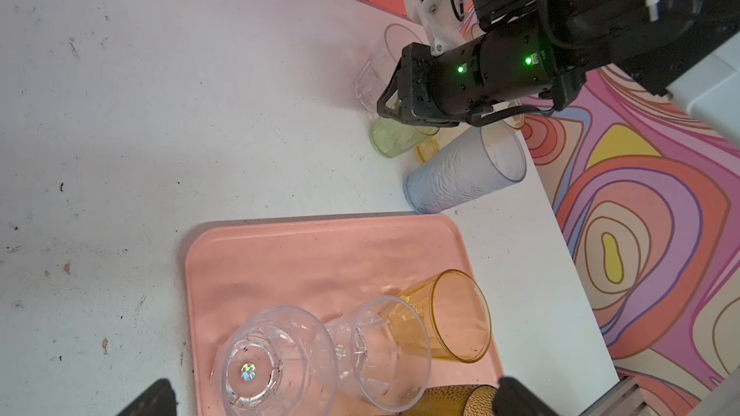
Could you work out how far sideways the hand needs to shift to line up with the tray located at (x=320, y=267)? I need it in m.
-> left: 0.015 m
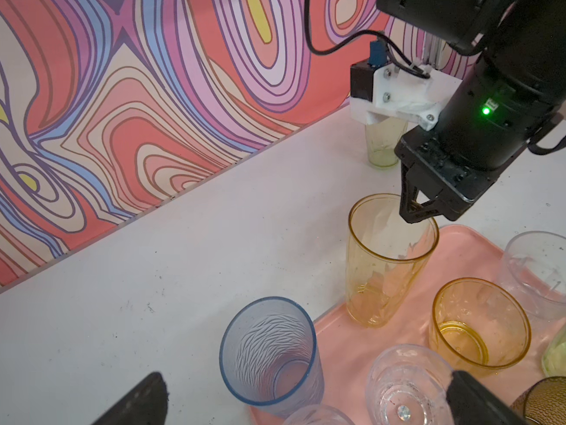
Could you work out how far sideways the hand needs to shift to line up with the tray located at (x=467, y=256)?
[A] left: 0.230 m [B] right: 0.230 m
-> [B]
